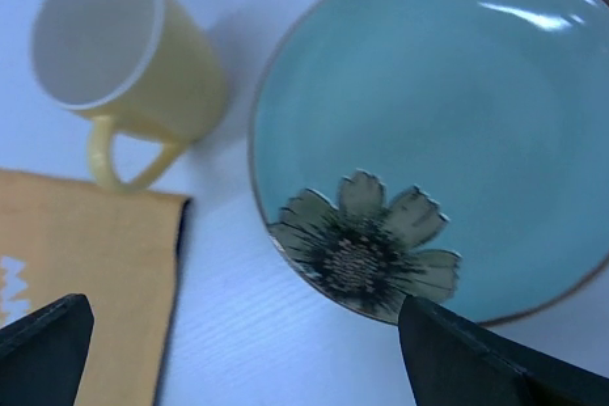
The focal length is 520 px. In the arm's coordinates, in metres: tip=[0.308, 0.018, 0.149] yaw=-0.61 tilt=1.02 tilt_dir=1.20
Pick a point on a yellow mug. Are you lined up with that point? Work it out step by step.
Yellow mug: at (121, 53)
Going straight down, the gripper lands at: (335, 301)
Error right in the picture ≈ -0.112 m
Error up in the picture ≈ 0.140 m
Picture right, in the arm's axes = (cos(yaw), sin(yaw)) = (cos(-0.61), sin(-0.61)) = (0.820, -0.573)
Picture up, in the arm's axes = (-sin(yaw), cos(yaw)) = (0.573, 0.820)
Move = error right × picture right + error up × picture up = -0.112 × (0.820, -0.573) + 0.140 × (0.573, 0.820) = (-0.012, 0.179) m
Goal = tip + move = (0.308, 0.018) + (-0.012, 0.179) = (0.296, 0.197) m
Length of the move = √((-0.012)² + 0.179²) = 0.179 m
Lined up (within 0.02 m)? 0.179 ≥ 0.02, so no
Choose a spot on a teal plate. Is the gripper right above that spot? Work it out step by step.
Teal plate: at (482, 118)
Going straight down, the gripper lands at: (335, 301)
Error right in the picture ≈ 0.075 m
Error up in the picture ≈ 0.092 m
Picture right, in the arm's axes = (cos(yaw), sin(yaw)) = (cos(-0.61), sin(-0.61)) = (0.820, -0.573)
Picture up, in the arm's axes = (-sin(yaw), cos(yaw)) = (0.573, 0.820)
Move = error right × picture right + error up × picture up = 0.075 × (0.820, -0.573) + 0.092 × (0.573, 0.820) = (0.114, 0.032) m
Goal = tip + move = (0.308, 0.018) + (0.114, 0.032) = (0.422, 0.050) m
Length of the move = √(0.114² + 0.032²) = 0.118 m
Lined up (within 0.02 m)? 0.118 ≥ 0.02, so no
